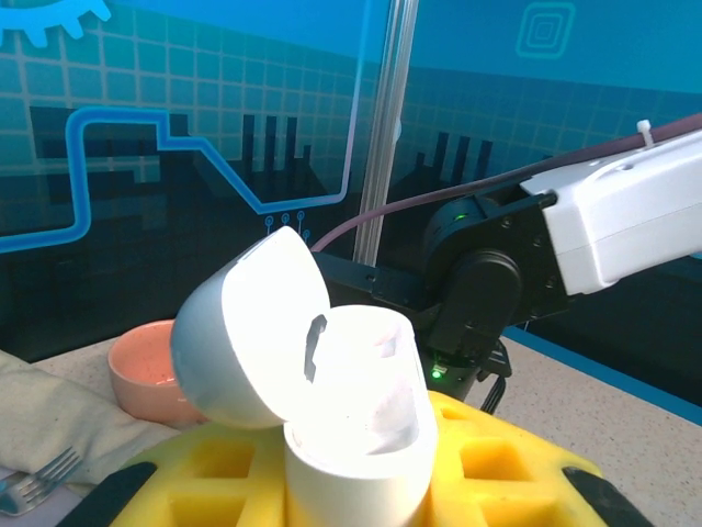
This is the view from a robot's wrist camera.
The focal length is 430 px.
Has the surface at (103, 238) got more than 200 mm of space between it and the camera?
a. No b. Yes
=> b.
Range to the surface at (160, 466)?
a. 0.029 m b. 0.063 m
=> b.
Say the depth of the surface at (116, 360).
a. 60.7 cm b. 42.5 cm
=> b.
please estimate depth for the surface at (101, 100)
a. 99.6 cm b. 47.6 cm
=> b.
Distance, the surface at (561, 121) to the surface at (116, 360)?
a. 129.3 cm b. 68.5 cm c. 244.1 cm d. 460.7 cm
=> b.
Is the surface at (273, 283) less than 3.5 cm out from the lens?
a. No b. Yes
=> a.
